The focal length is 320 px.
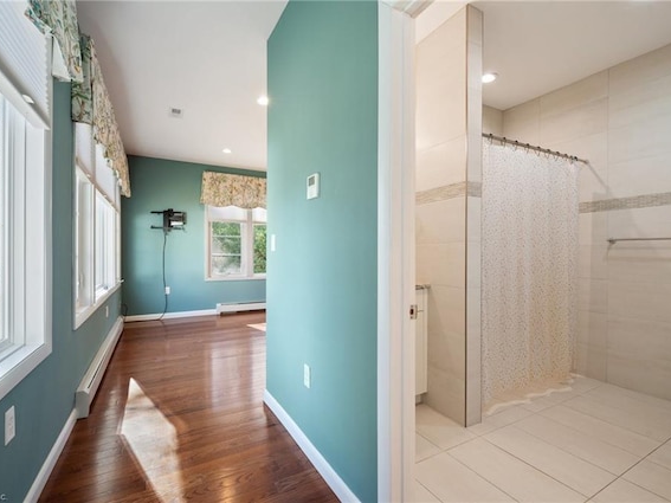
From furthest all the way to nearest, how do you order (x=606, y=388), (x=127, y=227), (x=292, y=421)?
(x=127, y=227) → (x=606, y=388) → (x=292, y=421)

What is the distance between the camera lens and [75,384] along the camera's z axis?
2.21 metres

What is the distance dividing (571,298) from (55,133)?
12.4ft

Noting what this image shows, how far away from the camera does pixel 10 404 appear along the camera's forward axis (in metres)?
1.26

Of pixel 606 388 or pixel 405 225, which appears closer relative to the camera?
pixel 405 225

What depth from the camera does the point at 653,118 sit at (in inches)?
93.5

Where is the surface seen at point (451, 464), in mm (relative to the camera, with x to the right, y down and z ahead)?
(603, 1103, 1662)

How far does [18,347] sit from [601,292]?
389 centimetres

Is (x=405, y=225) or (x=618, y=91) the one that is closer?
(x=405, y=225)

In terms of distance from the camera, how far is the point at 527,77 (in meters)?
2.72

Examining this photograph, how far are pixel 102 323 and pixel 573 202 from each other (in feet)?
15.2

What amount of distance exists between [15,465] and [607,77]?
14.3ft

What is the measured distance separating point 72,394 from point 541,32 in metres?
3.93

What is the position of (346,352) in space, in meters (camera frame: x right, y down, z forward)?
(0.05, 0.45, 1.44)

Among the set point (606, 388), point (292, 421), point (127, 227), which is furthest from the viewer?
point (127, 227)

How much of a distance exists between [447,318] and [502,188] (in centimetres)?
103

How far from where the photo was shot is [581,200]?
282 centimetres

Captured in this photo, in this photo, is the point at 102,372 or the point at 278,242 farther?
the point at 102,372

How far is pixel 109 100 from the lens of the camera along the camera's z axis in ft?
10.2

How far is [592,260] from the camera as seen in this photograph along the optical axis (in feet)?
9.02

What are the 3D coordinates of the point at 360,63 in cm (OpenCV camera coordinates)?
(11, -80, 137)

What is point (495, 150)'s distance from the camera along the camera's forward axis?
2274 millimetres

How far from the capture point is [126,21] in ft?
7.28
